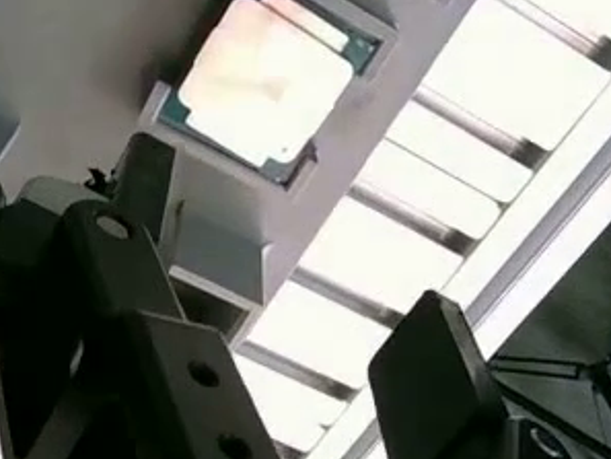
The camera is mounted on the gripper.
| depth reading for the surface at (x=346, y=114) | 27.3 centimeters |
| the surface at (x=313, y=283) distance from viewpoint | 31.2 centimeters |
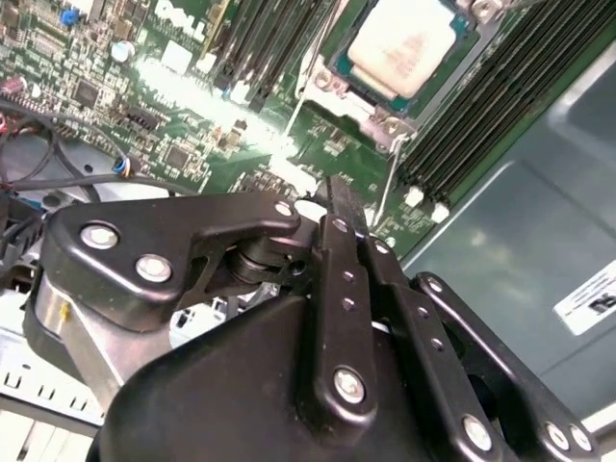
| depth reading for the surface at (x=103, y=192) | 26.0 centimeters |
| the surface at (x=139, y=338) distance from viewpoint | 6.9 centimeters |
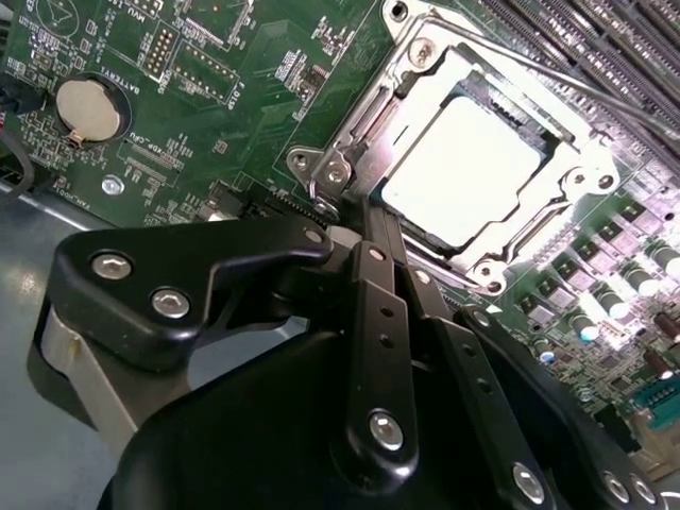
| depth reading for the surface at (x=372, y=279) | 10.3 centimeters |
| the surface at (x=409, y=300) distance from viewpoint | 11.1 centimeters |
